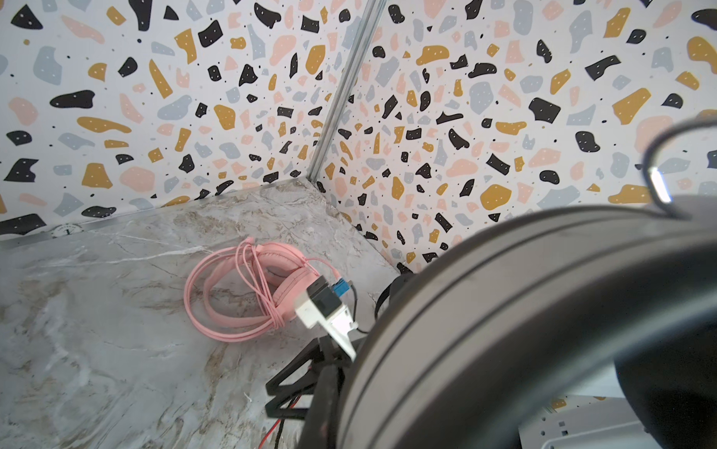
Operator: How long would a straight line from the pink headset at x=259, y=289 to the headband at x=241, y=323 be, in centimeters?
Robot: about 5.9 centimeters
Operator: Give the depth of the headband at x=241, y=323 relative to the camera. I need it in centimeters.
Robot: about 42.9 centimeters
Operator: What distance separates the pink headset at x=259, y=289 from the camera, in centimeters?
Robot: about 45.7 centimeters
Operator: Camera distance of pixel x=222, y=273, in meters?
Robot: about 0.483 meters
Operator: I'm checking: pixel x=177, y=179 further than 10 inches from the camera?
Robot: yes
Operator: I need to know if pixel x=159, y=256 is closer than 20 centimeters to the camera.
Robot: no
